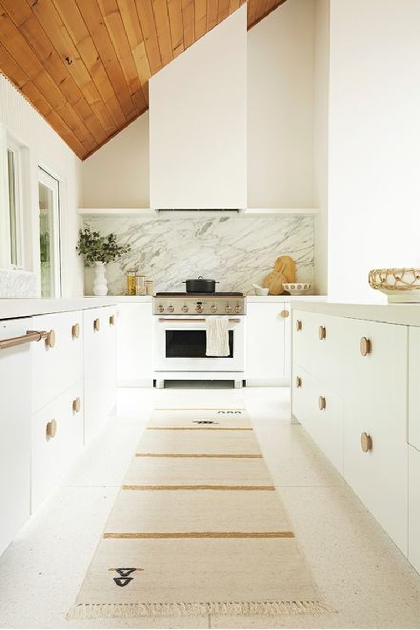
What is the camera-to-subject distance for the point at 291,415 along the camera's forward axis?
3291mm

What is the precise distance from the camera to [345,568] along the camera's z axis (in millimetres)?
1518

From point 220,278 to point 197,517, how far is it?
11.3 feet

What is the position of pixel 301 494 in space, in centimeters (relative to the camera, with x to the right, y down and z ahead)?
(36, 70, 210)

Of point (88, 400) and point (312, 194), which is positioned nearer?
point (88, 400)

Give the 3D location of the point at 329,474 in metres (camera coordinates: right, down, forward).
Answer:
(0.52, 0.69, 2.32)

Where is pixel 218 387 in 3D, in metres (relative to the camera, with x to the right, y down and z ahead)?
(0.08, 0.62, 4.58)

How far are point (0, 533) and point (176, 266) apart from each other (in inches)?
155

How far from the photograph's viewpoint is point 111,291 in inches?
202

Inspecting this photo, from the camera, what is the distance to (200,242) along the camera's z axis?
5.12 meters

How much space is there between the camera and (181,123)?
4539mm

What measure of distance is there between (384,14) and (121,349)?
3.61 metres

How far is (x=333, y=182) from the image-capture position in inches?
180

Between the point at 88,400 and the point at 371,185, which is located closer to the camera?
the point at 88,400

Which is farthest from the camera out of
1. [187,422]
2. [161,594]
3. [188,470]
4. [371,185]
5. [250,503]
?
[371,185]

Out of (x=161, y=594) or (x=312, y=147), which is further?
(x=312, y=147)

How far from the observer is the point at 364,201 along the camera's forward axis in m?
4.60

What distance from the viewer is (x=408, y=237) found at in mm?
4629

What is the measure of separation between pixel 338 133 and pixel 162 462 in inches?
130

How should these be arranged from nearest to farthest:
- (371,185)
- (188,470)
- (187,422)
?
(188,470), (187,422), (371,185)

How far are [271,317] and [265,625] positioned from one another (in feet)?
11.1

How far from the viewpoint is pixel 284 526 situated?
1.79m

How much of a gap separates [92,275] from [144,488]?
328 centimetres
